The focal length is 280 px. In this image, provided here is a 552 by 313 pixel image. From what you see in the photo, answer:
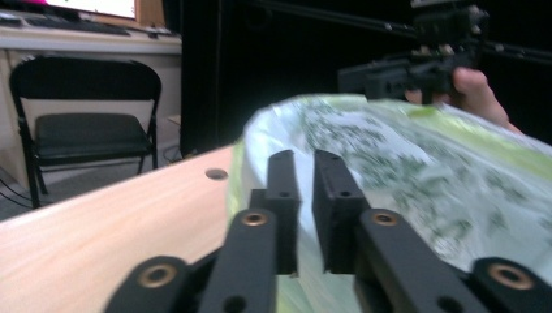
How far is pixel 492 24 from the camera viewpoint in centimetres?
100.3

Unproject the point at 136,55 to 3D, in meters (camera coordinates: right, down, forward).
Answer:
(-0.804, -0.580, 1.609)

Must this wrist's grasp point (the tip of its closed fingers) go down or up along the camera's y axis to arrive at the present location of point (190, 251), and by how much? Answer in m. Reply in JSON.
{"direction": "down", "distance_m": 0.133}

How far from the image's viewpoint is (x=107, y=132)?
120.3 centimetres

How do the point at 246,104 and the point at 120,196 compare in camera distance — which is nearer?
the point at 120,196

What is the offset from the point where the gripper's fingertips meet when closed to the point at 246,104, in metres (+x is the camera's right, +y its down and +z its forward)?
(-0.189, -0.320, 1.596)

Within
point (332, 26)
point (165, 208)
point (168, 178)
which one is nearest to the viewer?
point (165, 208)

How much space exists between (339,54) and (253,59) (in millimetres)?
515

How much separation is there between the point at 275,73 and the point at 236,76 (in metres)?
0.279

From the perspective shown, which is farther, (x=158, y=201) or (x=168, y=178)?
(x=168, y=178)

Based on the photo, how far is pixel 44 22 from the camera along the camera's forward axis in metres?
1.381

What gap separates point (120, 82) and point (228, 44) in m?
0.780

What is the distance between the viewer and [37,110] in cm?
130.5

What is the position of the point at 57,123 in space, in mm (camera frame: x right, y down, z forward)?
(-925, -142, 1186)

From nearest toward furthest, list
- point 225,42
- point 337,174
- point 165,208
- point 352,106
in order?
point 337,174 → point 352,106 → point 165,208 → point 225,42

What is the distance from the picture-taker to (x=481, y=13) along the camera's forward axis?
0.932 feet

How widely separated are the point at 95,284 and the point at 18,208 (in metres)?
1.327

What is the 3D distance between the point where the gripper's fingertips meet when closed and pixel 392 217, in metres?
0.046

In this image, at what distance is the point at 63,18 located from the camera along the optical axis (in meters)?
1.552

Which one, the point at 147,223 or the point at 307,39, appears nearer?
the point at 147,223

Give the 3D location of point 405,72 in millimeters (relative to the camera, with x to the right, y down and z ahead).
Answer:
(122, -80, 266)

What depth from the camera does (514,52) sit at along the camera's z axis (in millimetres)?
990

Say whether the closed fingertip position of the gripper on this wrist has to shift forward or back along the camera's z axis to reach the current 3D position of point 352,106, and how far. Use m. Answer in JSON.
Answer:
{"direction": "forward", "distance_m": 0.135}

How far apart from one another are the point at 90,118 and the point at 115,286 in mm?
1200

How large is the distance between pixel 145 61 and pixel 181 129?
464 mm

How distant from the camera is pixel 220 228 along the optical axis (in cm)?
47.5

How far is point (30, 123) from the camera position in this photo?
125.4 centimetres
